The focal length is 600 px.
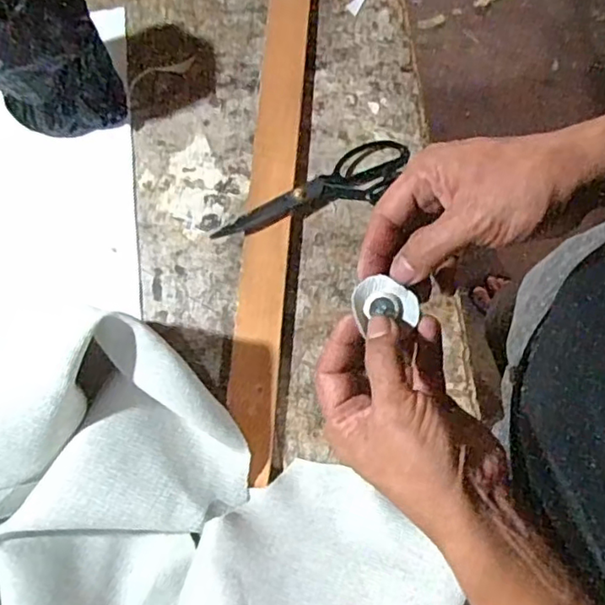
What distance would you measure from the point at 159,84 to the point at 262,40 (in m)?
0.130

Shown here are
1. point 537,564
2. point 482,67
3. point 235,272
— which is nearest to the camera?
point 537,564

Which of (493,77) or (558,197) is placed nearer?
(558,197)

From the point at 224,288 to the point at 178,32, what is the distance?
1.065 feet

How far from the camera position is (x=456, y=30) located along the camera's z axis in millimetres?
1434

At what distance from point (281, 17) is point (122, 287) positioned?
355 millimetres

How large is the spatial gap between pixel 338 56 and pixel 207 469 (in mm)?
466

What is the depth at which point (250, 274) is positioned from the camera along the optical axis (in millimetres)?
621

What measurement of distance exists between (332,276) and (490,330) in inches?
14.84

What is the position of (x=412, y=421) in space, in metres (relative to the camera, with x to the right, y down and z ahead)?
(0.058, 0.062, 0.316)

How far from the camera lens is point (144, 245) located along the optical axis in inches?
26.19

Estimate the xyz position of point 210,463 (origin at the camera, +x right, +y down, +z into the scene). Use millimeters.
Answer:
(-84, 148, 562)

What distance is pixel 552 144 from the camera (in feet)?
1.032

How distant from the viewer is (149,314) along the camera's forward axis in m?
0.642

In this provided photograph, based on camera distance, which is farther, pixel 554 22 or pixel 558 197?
pixel 554 22

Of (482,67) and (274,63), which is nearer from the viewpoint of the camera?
(274,63)

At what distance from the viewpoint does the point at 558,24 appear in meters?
1.447

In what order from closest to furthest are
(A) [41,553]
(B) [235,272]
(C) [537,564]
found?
(C) [537,564] < (A) [41,553] < (B) [235,272]

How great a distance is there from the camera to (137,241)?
0.668m

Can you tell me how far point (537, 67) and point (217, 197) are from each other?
1107mm

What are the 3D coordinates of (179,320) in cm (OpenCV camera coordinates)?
(-12.8, 1.8, 63.8)

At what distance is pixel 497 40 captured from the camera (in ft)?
4.698

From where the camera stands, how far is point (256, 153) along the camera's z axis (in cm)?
66.6
